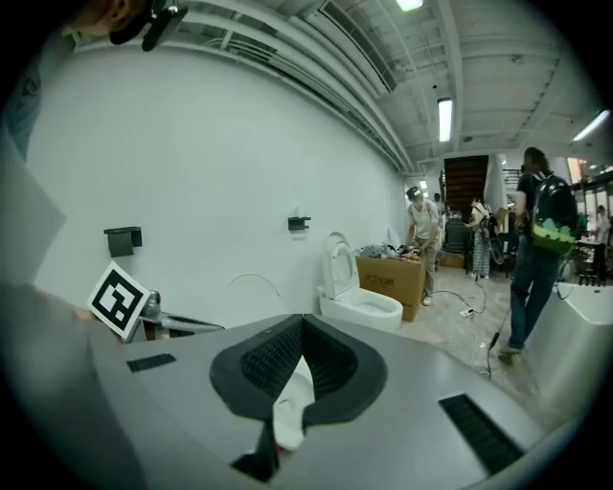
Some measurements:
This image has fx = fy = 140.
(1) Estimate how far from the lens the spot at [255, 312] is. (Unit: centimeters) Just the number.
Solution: 63.0
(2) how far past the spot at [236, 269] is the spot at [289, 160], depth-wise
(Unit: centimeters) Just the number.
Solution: 27.7
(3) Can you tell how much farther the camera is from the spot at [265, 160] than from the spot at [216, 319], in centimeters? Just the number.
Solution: 45.9
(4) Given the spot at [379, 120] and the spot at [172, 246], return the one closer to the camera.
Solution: spot at [172, 246]
